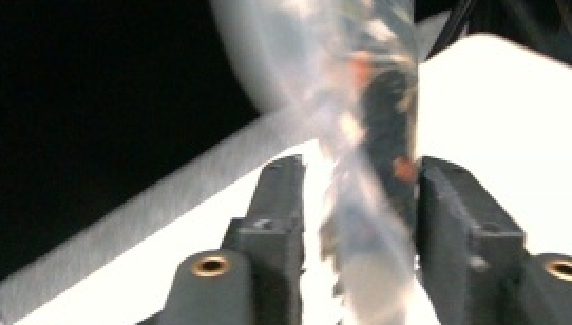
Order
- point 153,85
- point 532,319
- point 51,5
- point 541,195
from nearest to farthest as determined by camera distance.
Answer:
point 532,319 → point 541,195 → point 51,5 → point 153,85

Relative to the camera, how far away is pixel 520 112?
359 mm

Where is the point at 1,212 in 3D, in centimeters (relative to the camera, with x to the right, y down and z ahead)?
(-50.1, 8.7, 83.8)

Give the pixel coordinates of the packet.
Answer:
(366, 222)

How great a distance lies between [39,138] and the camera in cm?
81.0

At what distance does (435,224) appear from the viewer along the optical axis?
0.087 m

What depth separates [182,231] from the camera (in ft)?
1.189

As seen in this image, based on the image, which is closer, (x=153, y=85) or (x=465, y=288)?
(x=465, y=288)

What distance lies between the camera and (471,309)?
74 mm

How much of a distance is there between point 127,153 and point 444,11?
0.908 meters

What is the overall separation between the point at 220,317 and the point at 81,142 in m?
0.877

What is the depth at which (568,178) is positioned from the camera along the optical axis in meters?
0.307

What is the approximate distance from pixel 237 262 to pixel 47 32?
2.594ft

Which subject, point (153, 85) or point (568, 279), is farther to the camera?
point (153, 85)

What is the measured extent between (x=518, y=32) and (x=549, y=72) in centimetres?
106.1

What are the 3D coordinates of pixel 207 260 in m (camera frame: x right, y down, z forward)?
(-0.012, 0.015, 0.073)

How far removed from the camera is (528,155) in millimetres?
328

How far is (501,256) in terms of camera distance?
0.071 meters
